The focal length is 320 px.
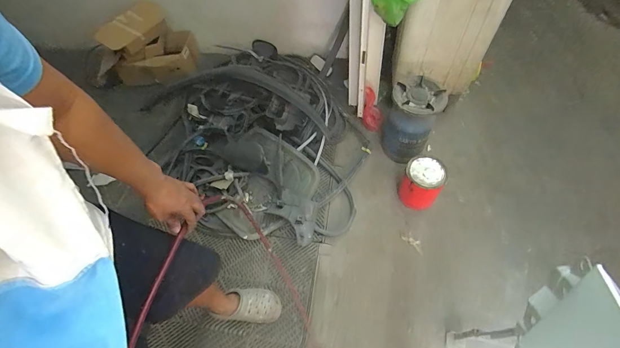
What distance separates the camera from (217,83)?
5.598 ft

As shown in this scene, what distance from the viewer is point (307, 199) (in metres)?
1.367

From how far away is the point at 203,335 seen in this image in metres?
1.203

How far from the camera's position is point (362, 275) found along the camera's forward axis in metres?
1.266

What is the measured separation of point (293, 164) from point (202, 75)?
0.828 metres

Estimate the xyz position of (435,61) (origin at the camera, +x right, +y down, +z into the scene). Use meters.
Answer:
(0.534, -0.481, 1.354)

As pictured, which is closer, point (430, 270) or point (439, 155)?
point (430, 270)

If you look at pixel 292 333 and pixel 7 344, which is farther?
pixel 292 333

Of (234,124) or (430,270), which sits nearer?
(430,270)

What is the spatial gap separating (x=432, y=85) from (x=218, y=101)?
1064mm

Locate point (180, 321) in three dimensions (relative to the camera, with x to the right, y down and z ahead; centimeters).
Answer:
(-49.5, 56.4, 121.7)

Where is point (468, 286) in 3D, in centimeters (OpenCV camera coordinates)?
(61.2, 43.6, 122.6)

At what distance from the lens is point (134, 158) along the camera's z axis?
1.784 ft

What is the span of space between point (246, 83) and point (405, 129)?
32.87 inches

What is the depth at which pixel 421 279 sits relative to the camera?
4.056 ft

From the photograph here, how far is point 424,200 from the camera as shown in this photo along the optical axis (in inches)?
53.89

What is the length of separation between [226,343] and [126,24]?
1.675m

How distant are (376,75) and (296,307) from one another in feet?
3.532

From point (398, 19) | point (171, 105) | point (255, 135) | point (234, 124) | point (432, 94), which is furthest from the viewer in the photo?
point (171, 105)

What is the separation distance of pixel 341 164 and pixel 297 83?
553 mm

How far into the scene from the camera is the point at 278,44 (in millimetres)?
1940

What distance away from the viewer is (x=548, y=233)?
4.391 ft

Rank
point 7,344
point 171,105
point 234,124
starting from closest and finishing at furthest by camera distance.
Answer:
1. point 7,344
2. point 234,124
3. point 171,105
